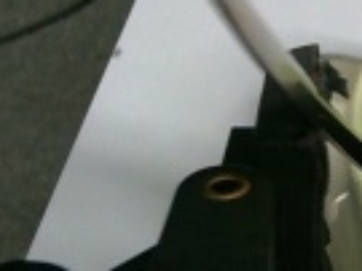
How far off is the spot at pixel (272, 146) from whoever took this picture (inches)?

The spot at pixel (272, 146) sits about 3in away.

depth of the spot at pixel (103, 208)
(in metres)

0.19m, roughly.

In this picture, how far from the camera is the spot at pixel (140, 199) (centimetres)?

Approximately 19cm.

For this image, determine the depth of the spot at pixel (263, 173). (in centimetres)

That's 8cm.

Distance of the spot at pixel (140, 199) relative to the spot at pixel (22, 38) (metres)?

Close to 0.85m.

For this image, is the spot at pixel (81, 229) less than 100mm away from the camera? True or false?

False.

